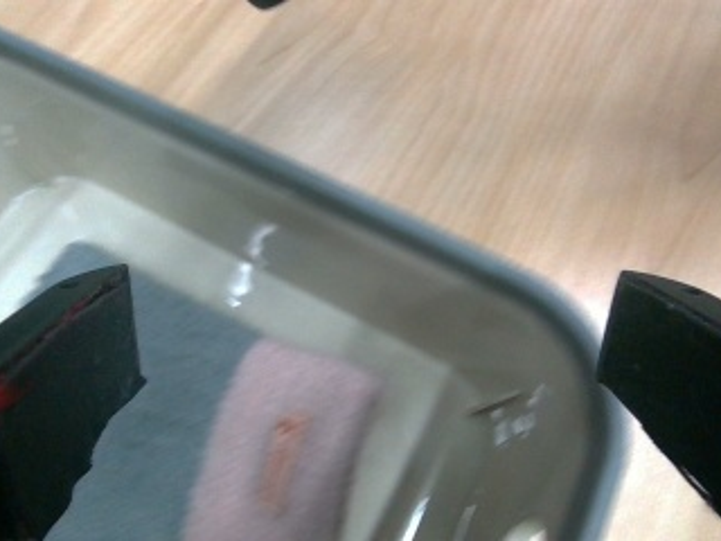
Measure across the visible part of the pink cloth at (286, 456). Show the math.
Real size: about 5.9 cm
Edge pixels: (212, 435), (350, 475)
Size in pixels = sqrt((350 - 212)^2 + (475 - 435)^2) = 144 px
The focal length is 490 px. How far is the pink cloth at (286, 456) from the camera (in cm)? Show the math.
Depth = focal length * real size / size in pixels = 490 * 5.9 / 144 = 20.1 cm
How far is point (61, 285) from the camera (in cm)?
8.1
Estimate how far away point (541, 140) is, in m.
0.251
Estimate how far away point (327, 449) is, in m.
0.198
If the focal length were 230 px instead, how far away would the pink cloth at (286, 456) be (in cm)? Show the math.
Depth = focal length * real size / size in pixels = 230 * 5.9 / 144 = 9.4 cm
